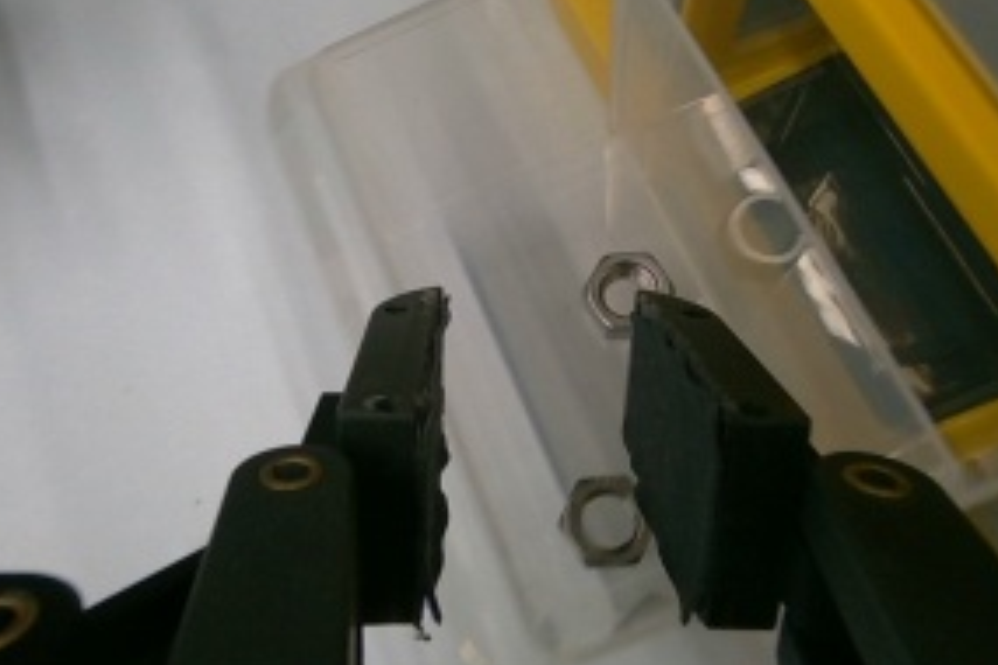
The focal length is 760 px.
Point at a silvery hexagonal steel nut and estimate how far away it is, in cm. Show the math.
Location: (604, 554)
Edge pixels: (605, 477), (605, 565)
Span in the image = 565 − 477 = 88 px
True span ≈ 2.1 cm
Depth = focal length × true span ÷ span in the image = 760 × 2.1 ÷ 88 = 18.1 cm
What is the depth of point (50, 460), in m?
0.24
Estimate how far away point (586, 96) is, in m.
0.26
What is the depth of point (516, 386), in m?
0.23
